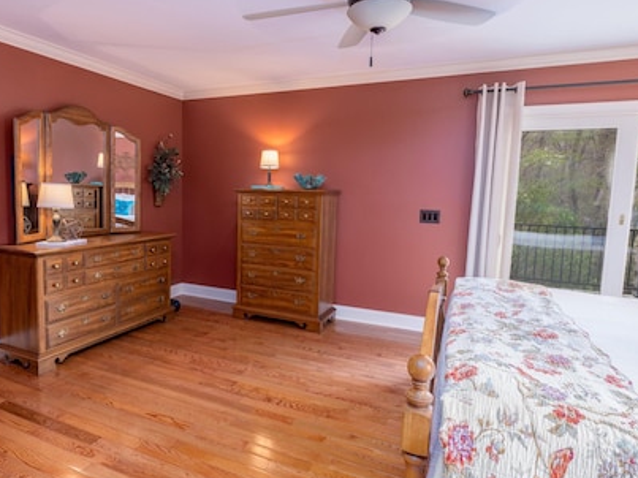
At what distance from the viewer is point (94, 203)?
3.65m

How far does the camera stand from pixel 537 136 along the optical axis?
3.98 meters

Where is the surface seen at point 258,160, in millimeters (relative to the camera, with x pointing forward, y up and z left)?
(4681, 885, 701)

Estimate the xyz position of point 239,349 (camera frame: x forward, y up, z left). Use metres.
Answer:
(3.51, -0.92, 0.68)

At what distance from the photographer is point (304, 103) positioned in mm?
4418

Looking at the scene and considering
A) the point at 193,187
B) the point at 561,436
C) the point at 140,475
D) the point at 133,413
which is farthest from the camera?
the point at 193,187

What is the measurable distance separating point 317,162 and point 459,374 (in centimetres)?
336

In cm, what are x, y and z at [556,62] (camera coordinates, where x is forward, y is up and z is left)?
(374, 144, -188)

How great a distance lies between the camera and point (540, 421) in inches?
47.9

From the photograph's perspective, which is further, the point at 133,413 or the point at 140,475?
the point at 133,413

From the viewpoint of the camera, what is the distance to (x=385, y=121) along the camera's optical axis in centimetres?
419

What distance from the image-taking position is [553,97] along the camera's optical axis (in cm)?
379

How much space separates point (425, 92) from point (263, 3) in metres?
2.01

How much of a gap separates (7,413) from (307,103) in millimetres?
3663

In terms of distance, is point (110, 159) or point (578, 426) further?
point (110, 159)

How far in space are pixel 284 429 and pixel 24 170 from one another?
8.75 ft

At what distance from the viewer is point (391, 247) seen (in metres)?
4.32

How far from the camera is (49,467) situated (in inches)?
74.3

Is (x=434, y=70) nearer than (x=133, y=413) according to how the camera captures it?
No

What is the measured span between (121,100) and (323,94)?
2.04 metres

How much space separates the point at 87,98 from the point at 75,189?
2.81 feet

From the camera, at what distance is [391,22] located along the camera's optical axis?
6.68 ft

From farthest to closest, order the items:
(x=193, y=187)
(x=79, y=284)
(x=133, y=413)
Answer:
(x=193, y=187), (x=79, y=284), (x=133, y=413)
